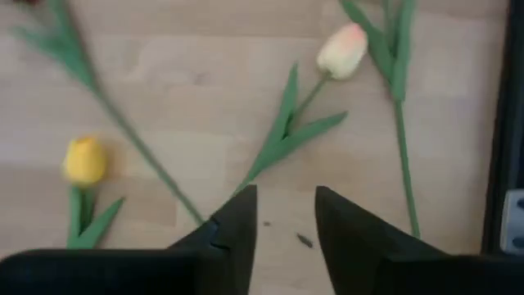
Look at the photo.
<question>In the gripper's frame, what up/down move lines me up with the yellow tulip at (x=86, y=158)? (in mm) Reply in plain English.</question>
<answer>The gripper should go 37 mm down.</answer>
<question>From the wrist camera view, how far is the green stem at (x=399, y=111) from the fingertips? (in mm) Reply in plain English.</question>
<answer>Around 179 mm to the green stem at (x=399, y=111).</answer>
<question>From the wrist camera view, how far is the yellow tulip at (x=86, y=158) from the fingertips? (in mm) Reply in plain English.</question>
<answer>Around 218 mm to the yellow tulip at (x=86, y=158).</answer>
